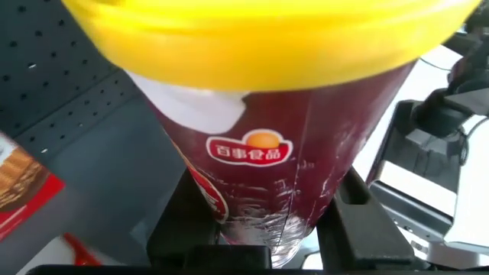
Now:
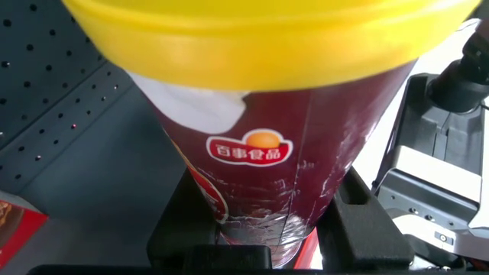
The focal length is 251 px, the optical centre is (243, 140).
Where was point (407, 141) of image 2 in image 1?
[391, 158]
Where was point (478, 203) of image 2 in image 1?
[453, 218]
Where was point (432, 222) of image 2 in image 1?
[410, 232]
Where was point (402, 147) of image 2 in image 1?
[386, 162]
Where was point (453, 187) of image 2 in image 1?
[430, 201]
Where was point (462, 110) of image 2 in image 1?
[442, 134]
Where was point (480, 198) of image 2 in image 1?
[454, 214]
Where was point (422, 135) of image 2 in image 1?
[405, 154]
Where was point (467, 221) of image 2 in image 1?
[442, 234]
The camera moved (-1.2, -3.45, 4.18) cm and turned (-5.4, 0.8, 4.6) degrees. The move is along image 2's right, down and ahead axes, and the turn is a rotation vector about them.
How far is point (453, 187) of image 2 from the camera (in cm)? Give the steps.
In image 1: (430, 201)
Lens distortion: small
With the camera's turn undone = (430, 201) rotated by (5.4, -0.8, -4.6) degrees = (425, 161)
Shift in x = 425 - 453 = -28 px
Pixels from centre = 425 - 243 = 182 px
Depth = (focal length × move right - pixels from centre × move ahead) / shift = (251 × (-1.2) - 182 × 4.18) / (-28) = (-301.2 - 760.76) / (-28) = -1061.96 / (-28) = 37.9 cm
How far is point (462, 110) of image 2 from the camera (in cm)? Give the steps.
In image 1: (442, 134)
Lens distortion: small
With the camera's turn undone = (442, 134) rotated by (5.4, -0.8, -4.6) degrees = (436, 95)
Shift in x = 436 - 462 = -26 px
Pixels from centre = 436 - 243 = 193 px
Depth = (focal length × move right - pixels from centre × move ahead) / shift = (251 × (-1.2) - 193 × 4.18) / (-26) = (-301.2 - 806.74) / (-26) = -1107.94 / (-26) = 42.6 cm
